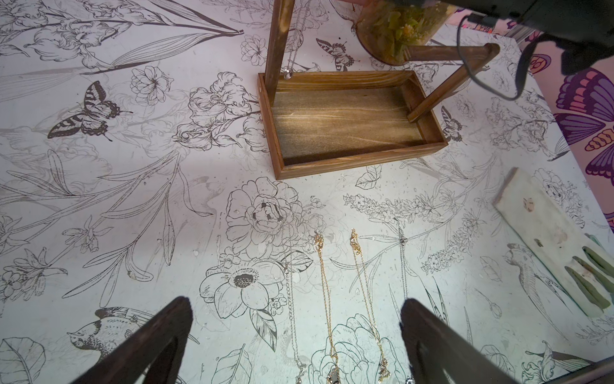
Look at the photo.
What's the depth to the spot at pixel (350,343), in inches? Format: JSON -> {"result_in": 10.7}
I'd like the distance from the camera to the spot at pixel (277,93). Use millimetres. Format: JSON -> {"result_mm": 358}
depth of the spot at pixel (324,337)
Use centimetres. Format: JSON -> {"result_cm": 26.8}
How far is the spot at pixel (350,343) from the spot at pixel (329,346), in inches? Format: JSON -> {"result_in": 1.1}
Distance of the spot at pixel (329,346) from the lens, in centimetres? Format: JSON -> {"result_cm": 26.6}
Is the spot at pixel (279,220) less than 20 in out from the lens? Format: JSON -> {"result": true}
